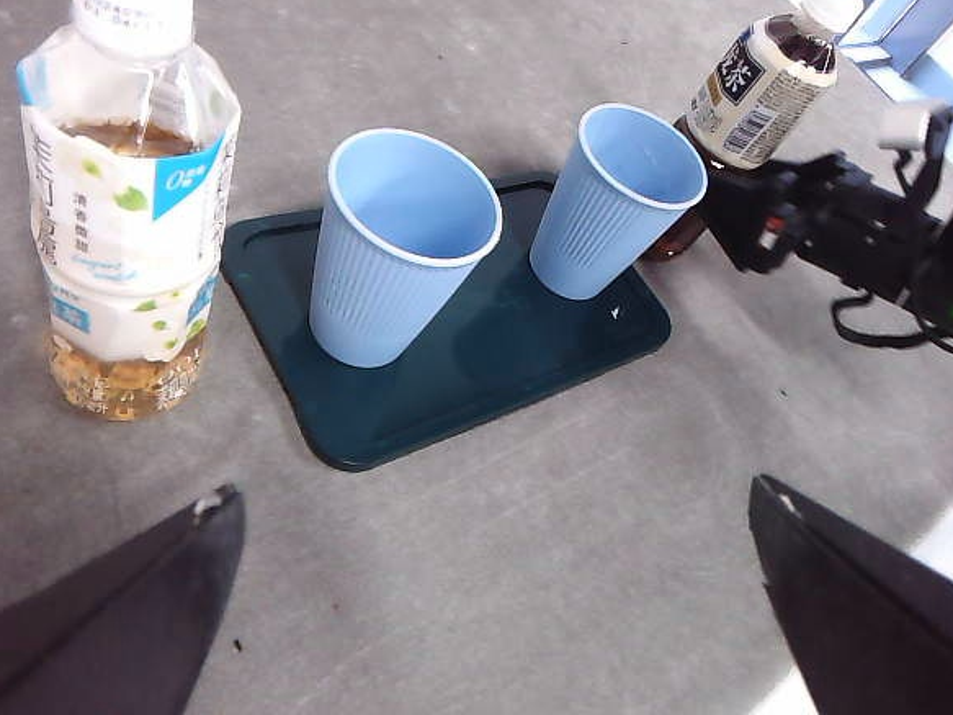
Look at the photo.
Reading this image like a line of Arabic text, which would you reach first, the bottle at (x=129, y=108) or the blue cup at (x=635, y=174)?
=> the blue cup
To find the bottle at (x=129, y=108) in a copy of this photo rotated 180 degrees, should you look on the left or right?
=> right
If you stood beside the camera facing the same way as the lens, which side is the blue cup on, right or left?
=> right
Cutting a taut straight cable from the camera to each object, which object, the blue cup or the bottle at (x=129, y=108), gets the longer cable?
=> the blue cup
